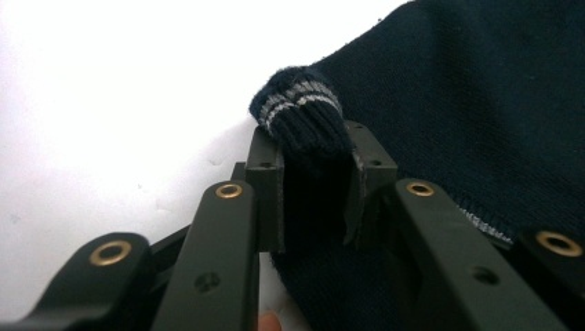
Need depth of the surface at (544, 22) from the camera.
16.5 cm
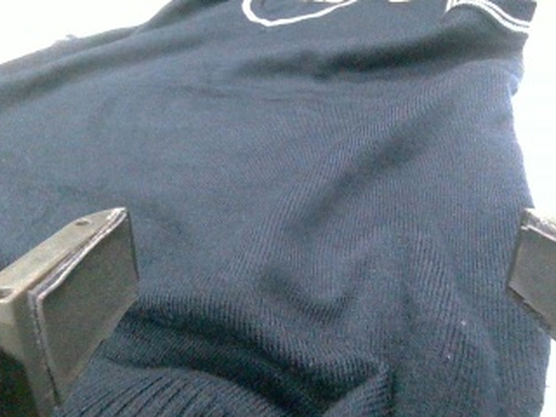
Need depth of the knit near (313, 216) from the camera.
19.2 cm
